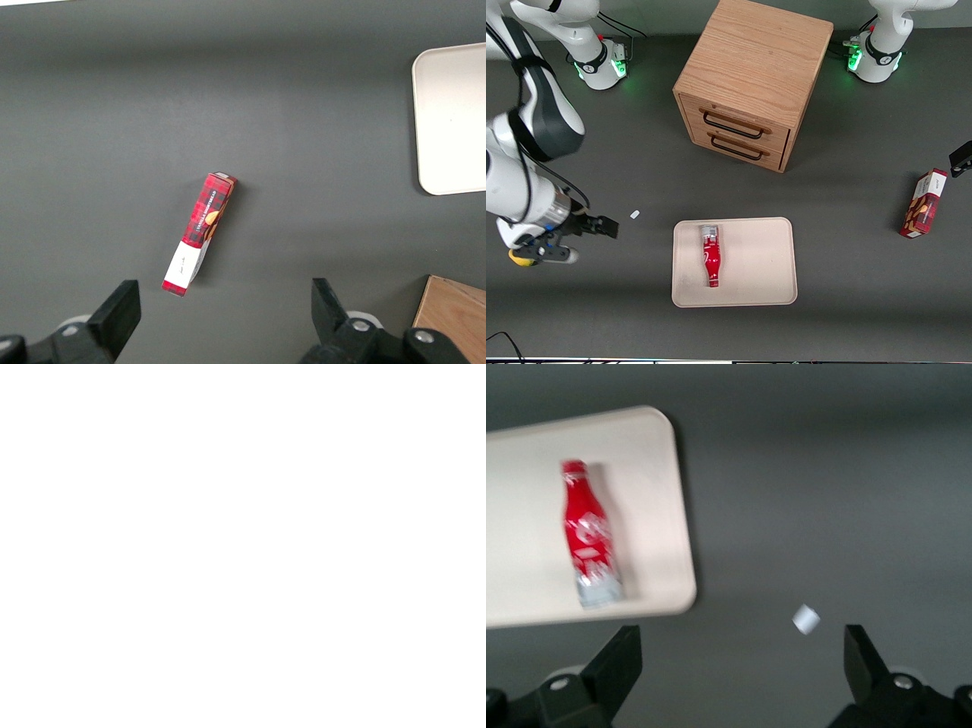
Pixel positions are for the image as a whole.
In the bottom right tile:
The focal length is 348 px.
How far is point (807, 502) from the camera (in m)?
0.44
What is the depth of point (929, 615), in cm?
42.9
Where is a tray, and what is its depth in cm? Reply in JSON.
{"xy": [524, 476], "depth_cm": 47.7}
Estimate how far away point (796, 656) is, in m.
0.45
